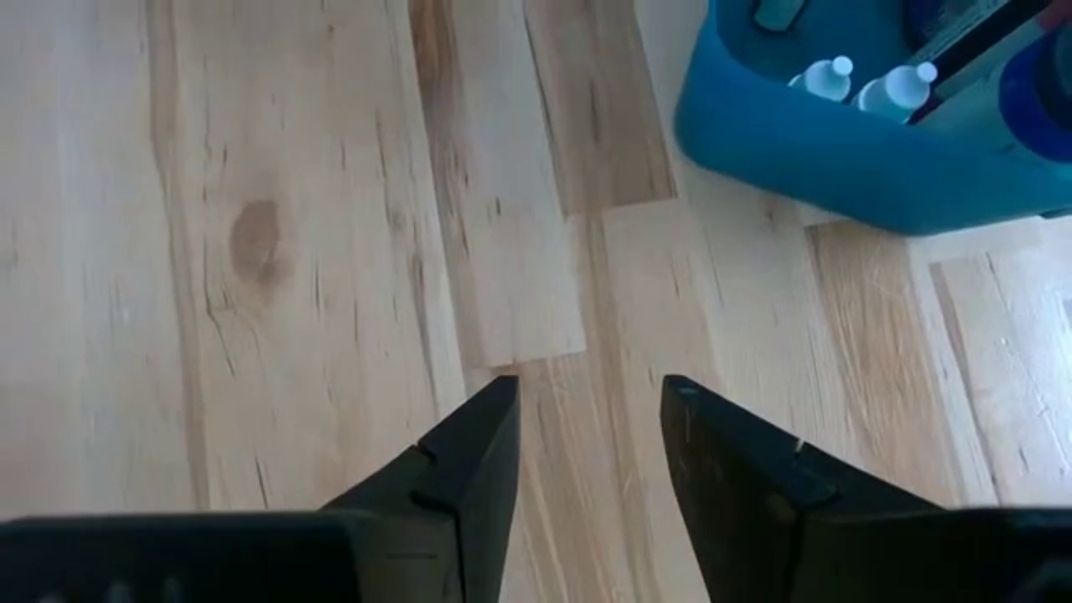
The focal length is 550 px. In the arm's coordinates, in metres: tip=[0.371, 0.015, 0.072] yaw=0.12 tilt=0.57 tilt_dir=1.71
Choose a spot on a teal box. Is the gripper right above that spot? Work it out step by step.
Teal box: pixel (873, 168)
Spot straight below the gripper: (579, 406)
Error right in the picture ≈ 0.088 m
Error up in the picture ≈ 0.070 m
Picture right, in the arm's axes = (cos(yaw), sin(yaw)) = (cos(0.12), sin(0.12)) = (0.993, 0.120)
Picture up, in the arm's axes = (-sin(yaw), cos(yaw)) = (-0.120, 0.993)
Move = error right · picture right + error up · picture up = 0.088 · (0.993, 0.120) + 0.070 · (-0.120, 0.993) = (0.079, 0.080) m
New position = tip + move = (0.371, 0.015) + (0.079, 0.080) = (0.450, 0.095) m
Distance to move = √(0.079² + 0.080²) = 0.112 m
Lined up (within 0.02 m)? 0.112 ≥ 0.02, so no
